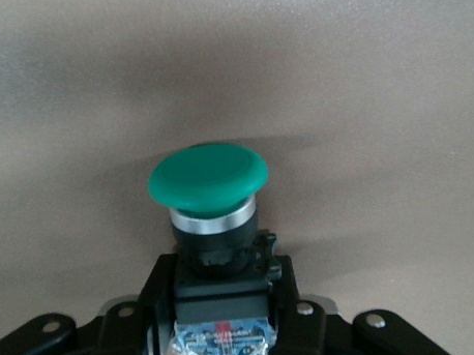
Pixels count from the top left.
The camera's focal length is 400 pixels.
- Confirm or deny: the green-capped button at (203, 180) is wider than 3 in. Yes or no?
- no
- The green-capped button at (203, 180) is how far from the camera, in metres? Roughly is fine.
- Depth: 0.13 m.
